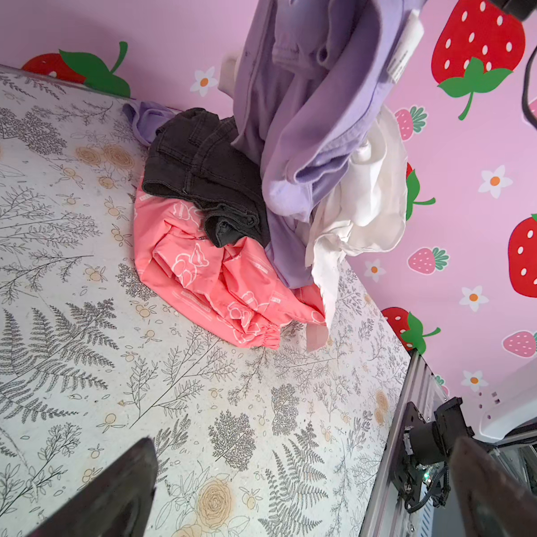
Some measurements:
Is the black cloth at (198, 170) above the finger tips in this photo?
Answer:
Yes.
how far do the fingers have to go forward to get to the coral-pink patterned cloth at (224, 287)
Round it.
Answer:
29 cm.
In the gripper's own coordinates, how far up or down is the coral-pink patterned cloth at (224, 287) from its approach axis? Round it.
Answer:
10 cm down.
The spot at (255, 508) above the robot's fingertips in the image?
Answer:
No.
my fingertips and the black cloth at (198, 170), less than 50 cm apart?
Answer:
Yes.
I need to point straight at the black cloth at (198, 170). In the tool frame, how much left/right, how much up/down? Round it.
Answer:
14 cm to the left; 3 cm up.
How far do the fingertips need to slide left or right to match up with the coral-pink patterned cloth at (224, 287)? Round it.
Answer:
10 cm to the left.
